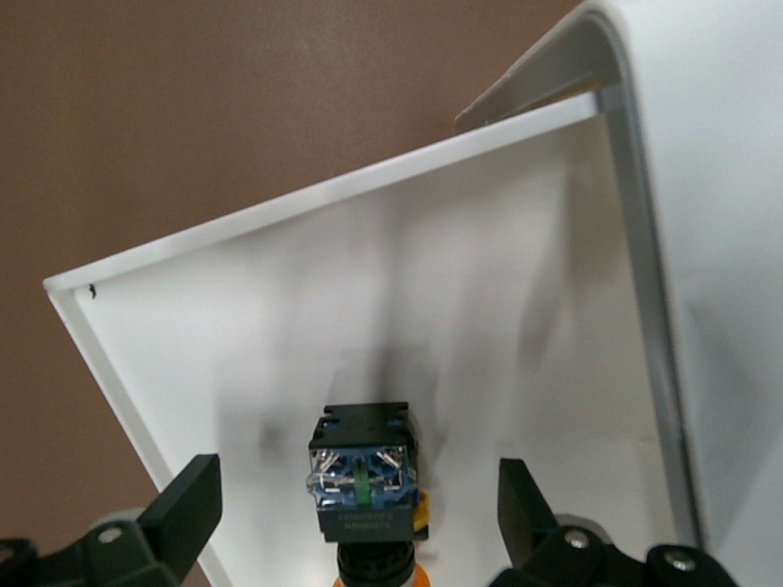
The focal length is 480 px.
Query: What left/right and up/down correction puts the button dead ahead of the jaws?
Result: Right by 0.0 centimeters, down by 0.7 centimeters.
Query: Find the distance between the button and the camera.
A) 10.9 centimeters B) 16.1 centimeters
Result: B
